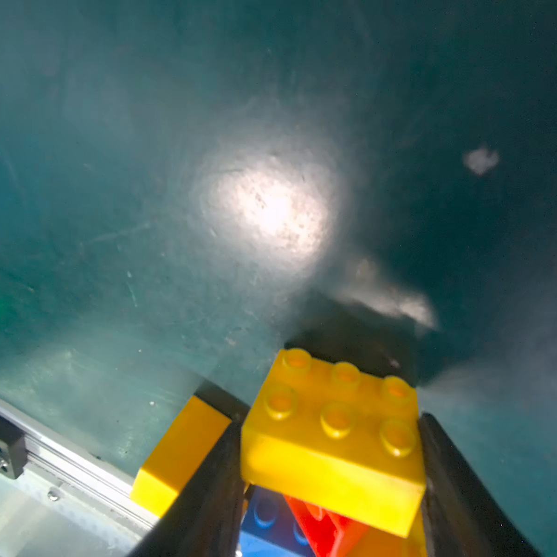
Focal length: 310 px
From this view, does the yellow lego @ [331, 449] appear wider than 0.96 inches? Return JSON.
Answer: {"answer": true}
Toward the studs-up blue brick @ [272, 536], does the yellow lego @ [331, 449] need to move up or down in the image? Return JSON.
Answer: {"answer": "down"}
